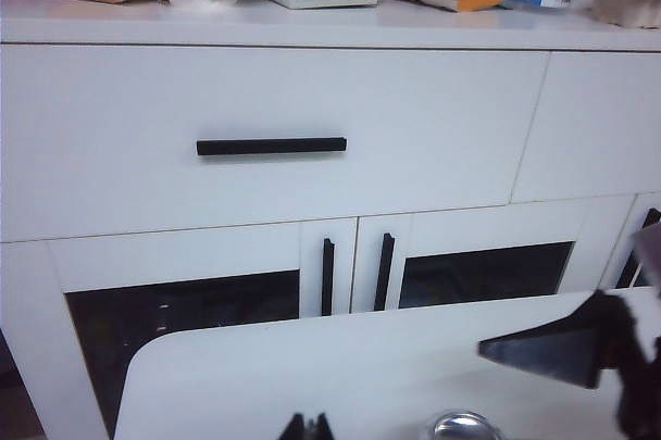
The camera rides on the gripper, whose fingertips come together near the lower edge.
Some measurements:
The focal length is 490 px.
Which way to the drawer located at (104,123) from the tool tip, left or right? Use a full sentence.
With the gripper as reference, the drawer located at (104,123) sits to the left.
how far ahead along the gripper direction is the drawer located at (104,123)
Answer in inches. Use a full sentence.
To be level with the drawer located at (104,123), the gripper must still advance 15.0 in.
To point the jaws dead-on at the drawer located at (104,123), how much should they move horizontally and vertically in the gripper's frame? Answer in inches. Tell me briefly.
Shift 8.9 in to the left and 2.1 in down.
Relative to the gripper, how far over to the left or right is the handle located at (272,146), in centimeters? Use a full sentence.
Lining my fingers up with the handle located at (272,146) takes a sideways move of 8.0 cm to the left.
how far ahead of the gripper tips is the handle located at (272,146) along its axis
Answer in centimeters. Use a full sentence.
The forward distance from the fingertips along the gripper's axis to the handle located at (272,146) is 41.1 cm.
